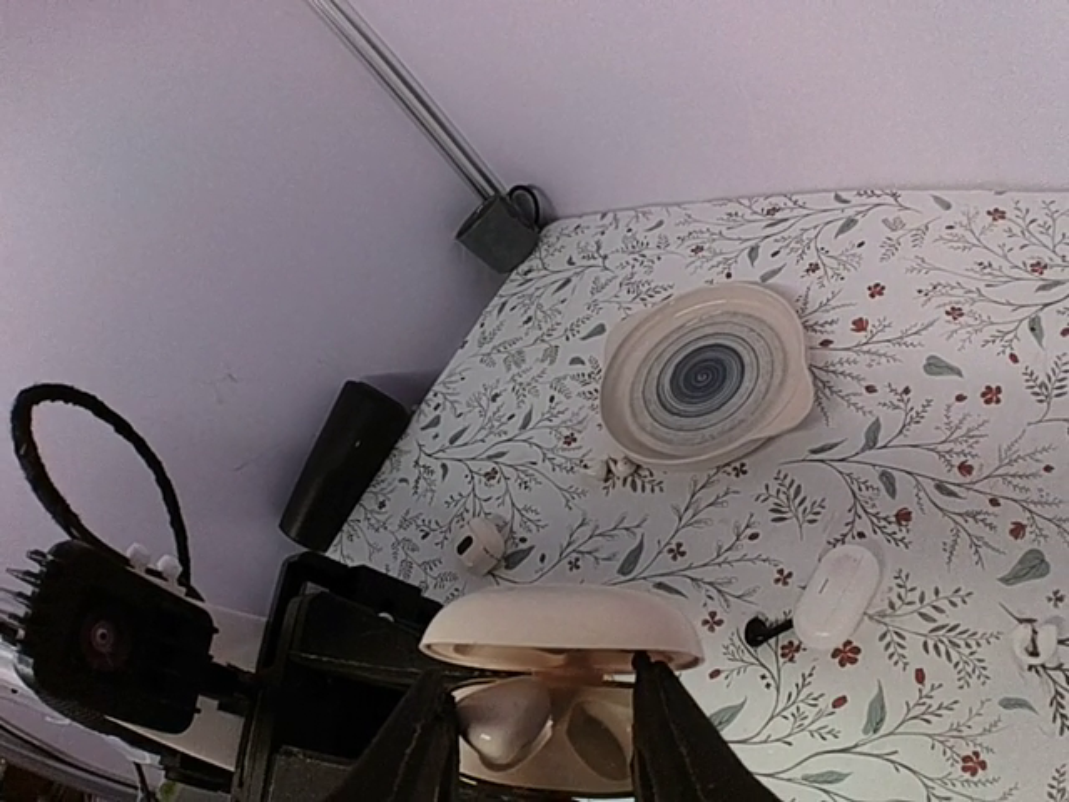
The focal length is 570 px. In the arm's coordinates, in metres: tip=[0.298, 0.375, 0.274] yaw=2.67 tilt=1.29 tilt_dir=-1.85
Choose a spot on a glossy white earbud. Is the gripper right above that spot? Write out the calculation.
Glossy white earbud: pixel (506, 719)
Spot straight below the gripper: (811, 764)
Offset right in the picture: about -0.009 m
Offset up in the picture: about -0.004 m
Picture right, in the arm's axes = (cos(yaw), sin(yaw)) = (cos(2.67), sin(2.67)) = (-0.891, 0.454)
Picture up, in the arm's axes = (-sin(yaw), cos(yaw)) = (-0.454, -0.891)
Move = offset right * picture right + offset up * picture up = -0.009 * (-0.891, 0.454) + (-0.004) * (-0.454, -0.891) = (0.010, -0.001) m
Target = tip + move = (0.298, 0.375) + (0.010, -0.001) = (0.308, 0.374) m
Distance to move = sqrt(0.010^2 + (-0.001)^2) = 0.010 m
Lined up (within 0.02 m)? 0.010 < 0.02, so yes
